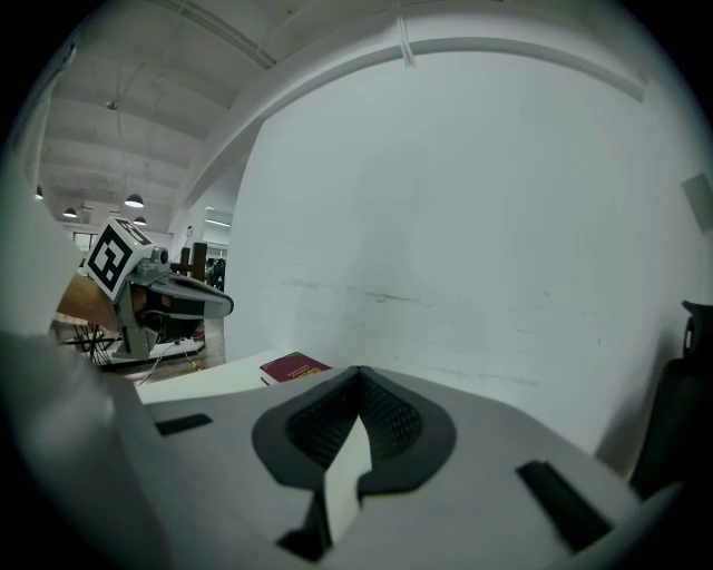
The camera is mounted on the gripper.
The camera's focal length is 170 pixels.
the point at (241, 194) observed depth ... 848mm
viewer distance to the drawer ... Drawer not visible
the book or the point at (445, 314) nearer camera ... The point at (445, 314)
